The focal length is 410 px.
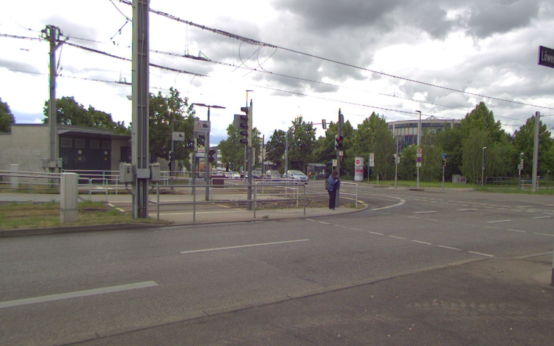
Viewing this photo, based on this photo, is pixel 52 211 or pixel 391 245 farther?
pixel 52 211

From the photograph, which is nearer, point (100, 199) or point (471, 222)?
point (471, 222)

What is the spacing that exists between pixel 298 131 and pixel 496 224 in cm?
6440

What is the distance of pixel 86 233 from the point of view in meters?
8.72

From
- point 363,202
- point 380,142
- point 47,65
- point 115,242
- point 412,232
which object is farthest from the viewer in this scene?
point 380,142

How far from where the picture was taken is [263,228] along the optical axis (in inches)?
398

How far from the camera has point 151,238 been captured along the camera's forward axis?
8301mm

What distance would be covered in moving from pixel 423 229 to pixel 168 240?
6.34 meters

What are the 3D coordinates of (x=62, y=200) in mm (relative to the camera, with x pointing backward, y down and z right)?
(-9996, 657, -5281)

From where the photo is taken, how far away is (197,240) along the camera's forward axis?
27.1 feet

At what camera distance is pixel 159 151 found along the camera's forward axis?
33.5m

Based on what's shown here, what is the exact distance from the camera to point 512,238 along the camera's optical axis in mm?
9369

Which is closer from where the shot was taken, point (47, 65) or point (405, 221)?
point (405, 221)

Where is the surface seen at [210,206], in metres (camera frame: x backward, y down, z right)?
(-15.00, 1.20, -2.45)

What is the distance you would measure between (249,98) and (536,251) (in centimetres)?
1028

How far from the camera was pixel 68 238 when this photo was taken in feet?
27.0

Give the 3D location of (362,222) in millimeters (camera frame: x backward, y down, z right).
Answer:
(-11659, 1346, 2434)

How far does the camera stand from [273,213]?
12730 mm

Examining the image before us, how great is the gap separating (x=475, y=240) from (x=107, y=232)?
8.02 meters

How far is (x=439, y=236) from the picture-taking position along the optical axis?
9.40 m

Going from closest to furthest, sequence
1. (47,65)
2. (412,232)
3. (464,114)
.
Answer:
(412,232)
(47,65)
(464,114)

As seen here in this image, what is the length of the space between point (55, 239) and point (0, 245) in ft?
3.04

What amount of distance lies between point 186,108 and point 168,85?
223 centimetres
